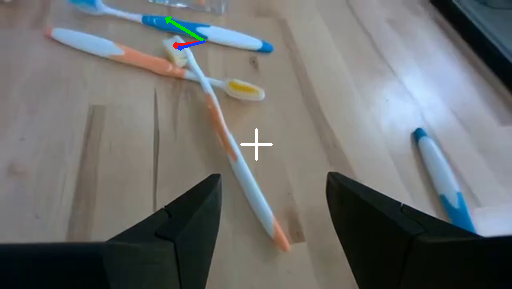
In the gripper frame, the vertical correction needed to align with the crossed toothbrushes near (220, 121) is 0.3 centimeters up.
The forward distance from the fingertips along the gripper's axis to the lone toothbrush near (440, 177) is 7.5 centimeters.
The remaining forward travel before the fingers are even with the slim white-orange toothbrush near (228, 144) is 7.3 centimeters.
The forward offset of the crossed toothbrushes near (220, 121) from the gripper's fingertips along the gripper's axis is 8.8 centimeters.
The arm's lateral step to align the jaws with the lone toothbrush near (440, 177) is 12.7 centimeters right.
